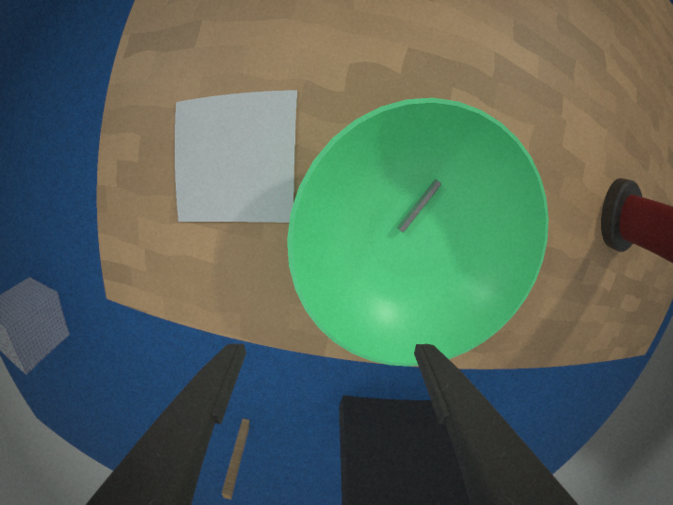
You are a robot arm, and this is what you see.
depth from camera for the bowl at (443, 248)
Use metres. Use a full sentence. The bowl at (443, 248) has a depth from the camera of 0.215m.
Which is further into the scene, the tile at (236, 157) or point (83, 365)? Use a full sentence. Looking at the tile at (236, 157) and point (83, 365), the one further back is point (83, 365).
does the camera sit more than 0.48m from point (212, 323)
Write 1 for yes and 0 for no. 0
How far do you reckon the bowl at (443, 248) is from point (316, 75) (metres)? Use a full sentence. The bowl at (443, 248) and point (316, 75) sit about 0.170m from each other.
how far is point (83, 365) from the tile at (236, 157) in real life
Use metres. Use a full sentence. As the crow flies, the tile at (236, 157) to point (83, 365) is 2.465m.
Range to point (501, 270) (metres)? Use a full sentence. Point (501, 270) has a depth from the camera of 0.197m.
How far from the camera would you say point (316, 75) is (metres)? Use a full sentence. From the lens, point (316, 75) is about 0.174m away.
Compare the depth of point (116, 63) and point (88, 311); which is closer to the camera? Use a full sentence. Of point (116, 63) and point (88, 311), nearest the camera position is point (116, 63).
